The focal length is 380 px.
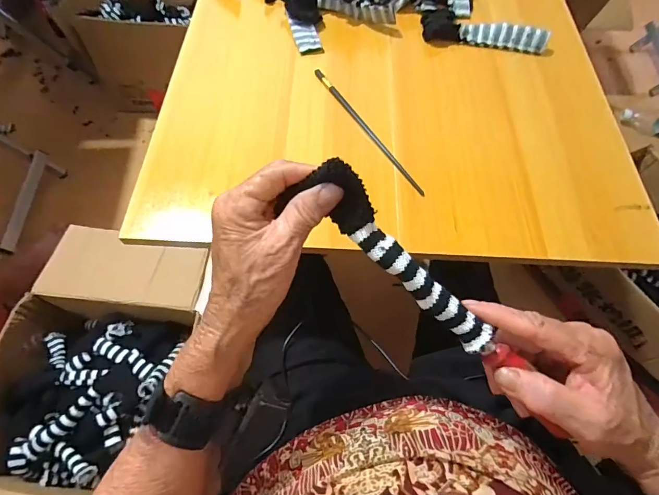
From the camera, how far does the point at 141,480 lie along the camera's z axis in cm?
24.8

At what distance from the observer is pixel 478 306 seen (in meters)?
0.27

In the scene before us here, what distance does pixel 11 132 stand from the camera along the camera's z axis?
114.1 cm

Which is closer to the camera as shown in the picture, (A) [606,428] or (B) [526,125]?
(A) [606,428]

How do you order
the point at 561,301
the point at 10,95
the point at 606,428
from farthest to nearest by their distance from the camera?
the point at 10,95 → the point at 561,301 → the point at 606,428

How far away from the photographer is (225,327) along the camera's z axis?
24.5 cm

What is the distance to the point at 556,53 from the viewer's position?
0.56 metres

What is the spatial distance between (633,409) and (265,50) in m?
0.57

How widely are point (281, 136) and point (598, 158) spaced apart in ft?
1.29

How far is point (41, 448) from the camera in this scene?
54.0 centimetres

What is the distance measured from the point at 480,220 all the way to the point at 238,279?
0.30 meters

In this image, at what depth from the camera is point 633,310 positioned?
2.381 ft

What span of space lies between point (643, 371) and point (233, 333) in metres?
0.87

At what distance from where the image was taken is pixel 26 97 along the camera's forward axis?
1.21 meters

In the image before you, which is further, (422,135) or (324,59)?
(324,59)

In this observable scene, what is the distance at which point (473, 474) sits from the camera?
267mm

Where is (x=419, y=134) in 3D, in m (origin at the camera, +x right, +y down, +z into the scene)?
(0.115, -0.143, 0.487)

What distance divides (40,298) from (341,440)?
605mm

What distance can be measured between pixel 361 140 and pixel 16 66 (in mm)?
1407

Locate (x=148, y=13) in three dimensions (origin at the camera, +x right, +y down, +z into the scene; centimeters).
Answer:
(-51.4, -66.3, 108.5)

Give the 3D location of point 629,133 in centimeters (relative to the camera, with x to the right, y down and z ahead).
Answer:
(94.2, -35.8, 120.0)

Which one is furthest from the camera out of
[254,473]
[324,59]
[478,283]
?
[478,283]

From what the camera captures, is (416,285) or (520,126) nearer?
(416,285)
